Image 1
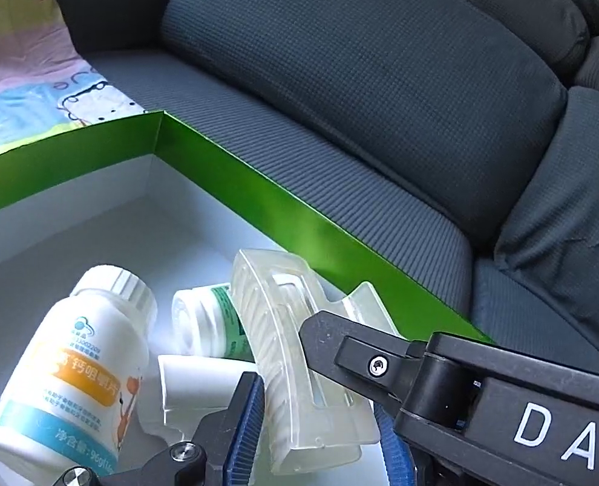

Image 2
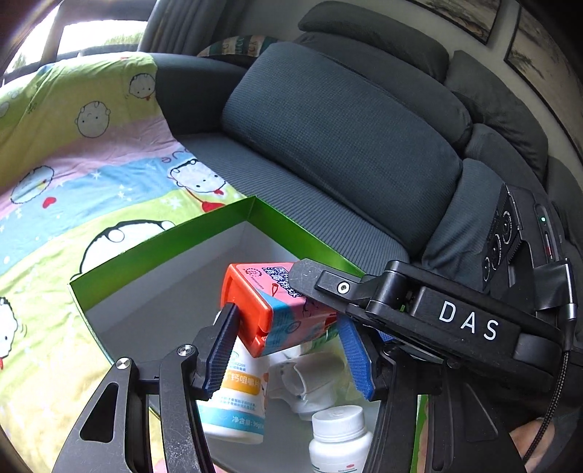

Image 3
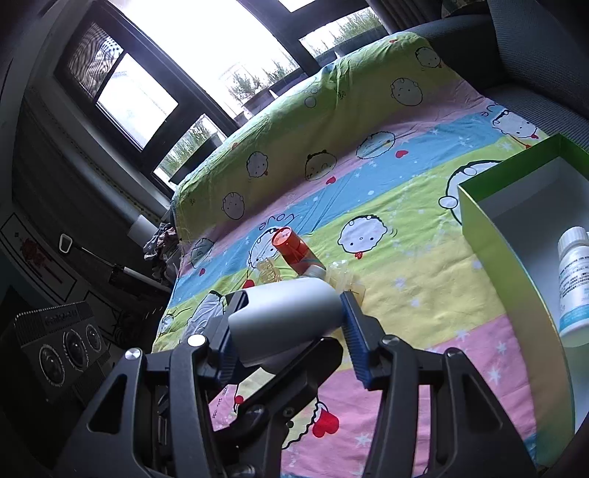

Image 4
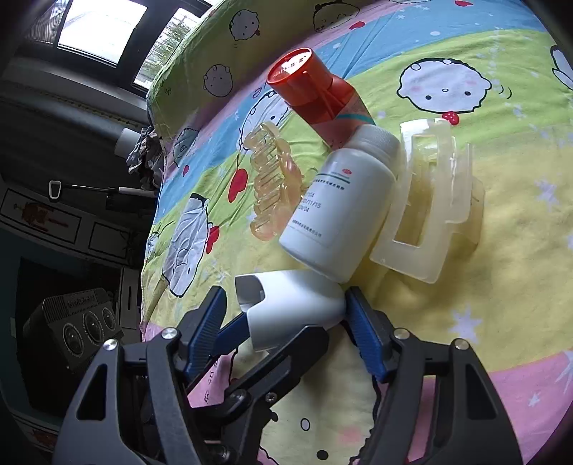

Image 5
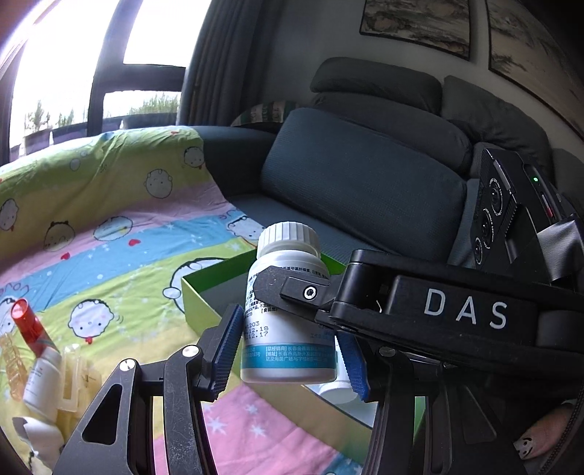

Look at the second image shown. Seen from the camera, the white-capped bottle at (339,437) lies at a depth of 9.9 cm.
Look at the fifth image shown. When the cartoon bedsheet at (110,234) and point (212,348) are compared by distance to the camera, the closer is point (212,348).
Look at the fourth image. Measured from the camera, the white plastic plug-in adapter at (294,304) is 9.8 cm away.
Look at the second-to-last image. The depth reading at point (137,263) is 183.9 cm.
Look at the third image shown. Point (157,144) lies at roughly 114.0 cm from the camera.
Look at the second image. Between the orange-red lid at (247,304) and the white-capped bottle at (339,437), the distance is 10.1 cm.
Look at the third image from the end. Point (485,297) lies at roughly 15.2 cm from the camera.
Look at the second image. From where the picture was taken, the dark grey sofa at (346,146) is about 47.1 cm away.
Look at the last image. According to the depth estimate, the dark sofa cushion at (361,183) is 60.4 cm from the camera.
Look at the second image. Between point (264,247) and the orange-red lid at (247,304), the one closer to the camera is the orange-red lid at (247,304).
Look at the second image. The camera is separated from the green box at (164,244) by 15.5 cm.
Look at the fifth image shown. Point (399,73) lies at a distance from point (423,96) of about 13.7 cm.
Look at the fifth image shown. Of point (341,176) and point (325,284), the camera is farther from point (341,176).
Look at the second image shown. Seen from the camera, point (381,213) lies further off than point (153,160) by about 17.4 cm.
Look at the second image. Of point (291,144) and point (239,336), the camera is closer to point (239,336).
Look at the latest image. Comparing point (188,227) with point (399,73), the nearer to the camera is point (188,227).
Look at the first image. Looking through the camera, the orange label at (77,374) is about 10.6 cm away.
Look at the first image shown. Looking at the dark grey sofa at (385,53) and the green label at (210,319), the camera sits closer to the green label.
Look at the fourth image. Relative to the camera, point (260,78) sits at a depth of 30.7 cm.
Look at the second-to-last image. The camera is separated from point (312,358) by 8.9 cm.
